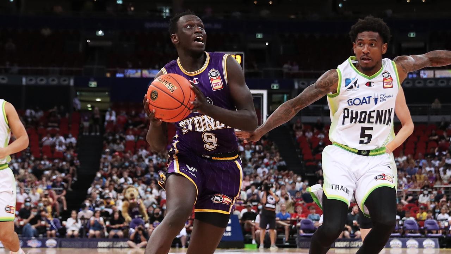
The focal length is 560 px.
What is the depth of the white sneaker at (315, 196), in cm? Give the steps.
Opposite edges: (306, 188), (321, 209)
True size across the view ≈ 25.3 cm
Apparent size = sqrt((321 - 306)^2 + (209 - 188)^2) = 26 px
Depth = focal length * true size / apparent size = 560 * 25.3 / 26 = 544.9 cm
